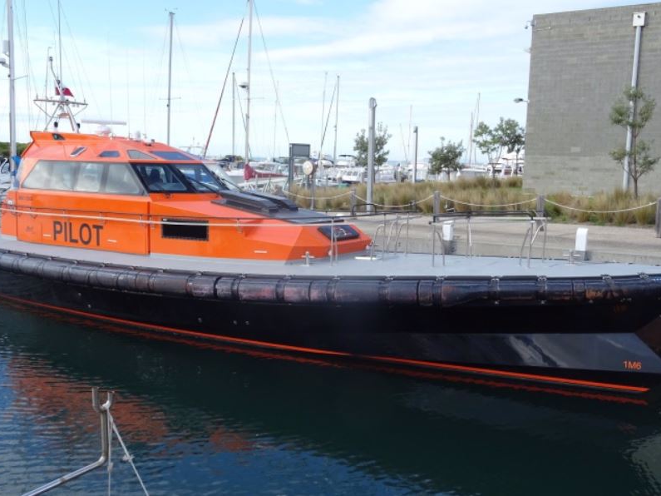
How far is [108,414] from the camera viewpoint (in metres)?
4.28

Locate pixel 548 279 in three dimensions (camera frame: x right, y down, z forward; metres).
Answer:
(2.32, 0.33, 7.27)

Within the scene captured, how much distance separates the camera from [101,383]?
803 centimetres

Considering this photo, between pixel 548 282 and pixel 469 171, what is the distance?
3657 centimetres

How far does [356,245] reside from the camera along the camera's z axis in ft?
31.2

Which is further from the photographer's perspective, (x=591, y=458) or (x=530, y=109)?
(x=530, y=109)

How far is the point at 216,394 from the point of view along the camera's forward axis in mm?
7700

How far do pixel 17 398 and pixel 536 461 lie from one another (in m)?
5.51

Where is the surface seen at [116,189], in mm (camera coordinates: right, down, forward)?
(-3080, -845, 9667)

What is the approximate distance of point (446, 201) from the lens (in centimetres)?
1786

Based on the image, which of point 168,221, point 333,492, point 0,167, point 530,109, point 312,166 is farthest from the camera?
point 0,167

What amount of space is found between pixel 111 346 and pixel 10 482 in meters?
3.80

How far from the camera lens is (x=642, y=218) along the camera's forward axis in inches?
565

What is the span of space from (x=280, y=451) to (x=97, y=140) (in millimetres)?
6343

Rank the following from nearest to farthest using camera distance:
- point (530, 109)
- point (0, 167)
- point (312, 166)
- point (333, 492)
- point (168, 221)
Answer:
point (333, 492), point (168, 221), point (312, 166), point (530, 109), point (0, 167)

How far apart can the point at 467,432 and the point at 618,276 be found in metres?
2.33

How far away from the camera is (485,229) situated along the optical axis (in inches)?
563

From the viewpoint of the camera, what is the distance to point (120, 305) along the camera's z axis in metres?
9.41

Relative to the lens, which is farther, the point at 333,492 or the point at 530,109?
the point at 530,109

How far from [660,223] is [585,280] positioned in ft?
20.3

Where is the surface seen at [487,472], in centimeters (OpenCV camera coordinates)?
(143, 203, 617)

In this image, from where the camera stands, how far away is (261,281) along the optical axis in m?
8.05

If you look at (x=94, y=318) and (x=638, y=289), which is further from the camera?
(x=94, y=318)
